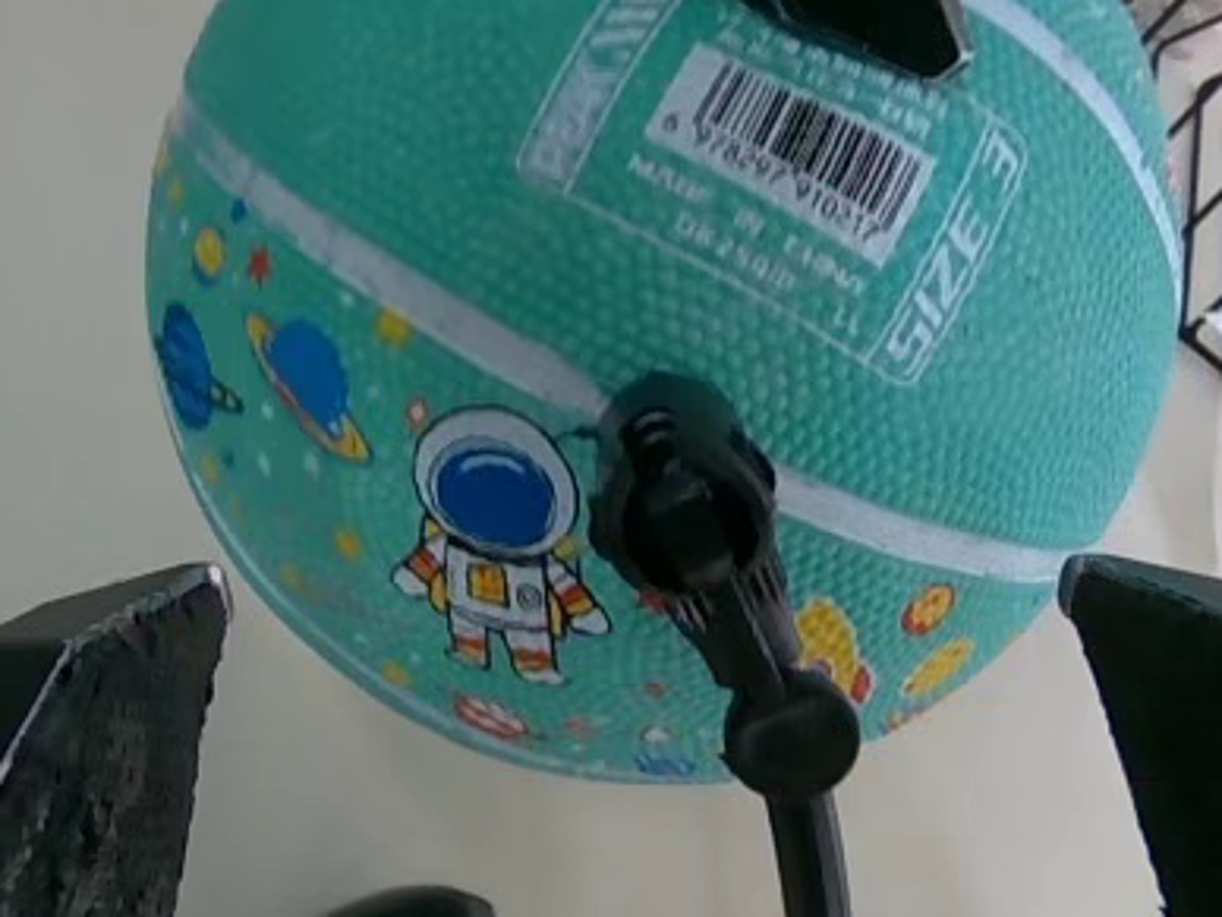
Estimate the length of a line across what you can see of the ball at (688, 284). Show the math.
Real span: about 13.8 cm
Edge pixels: (150, 252), (1172, 313)
Span in the image = sqrt((1172 - 150)^2 + (313 - 252)^2) = 1024 px
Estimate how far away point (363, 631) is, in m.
0.176
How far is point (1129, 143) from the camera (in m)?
0.152
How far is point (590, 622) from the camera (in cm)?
15.5
